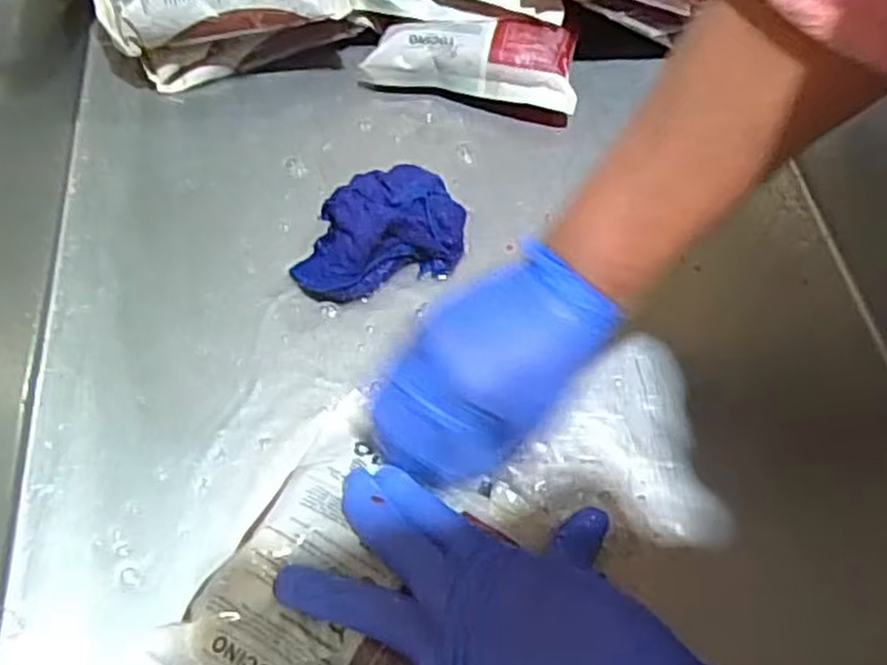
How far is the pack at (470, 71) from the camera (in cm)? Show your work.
Endpoints: (360, 63), (577, 96)
Real size ≈ 15.0 cm
Apparent size = √((577 - 360)² + (96 - 63)²) = 219 px
Focal length ≈ 790 px
Depth = focal length × real size / apparent size = 790 × 15.0 / 219 = 54.1 cm
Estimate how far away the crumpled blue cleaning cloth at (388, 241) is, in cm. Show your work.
Endpoints: (289, 269), (466, 221)
Real size ≈ 10.6 cm
Apparent size = √((466 - 289)² + (269 - 221)²) = 183 px
Depth = focal length × real size / apparent size = 790 × 10.6 / 183 = 45.8 cm
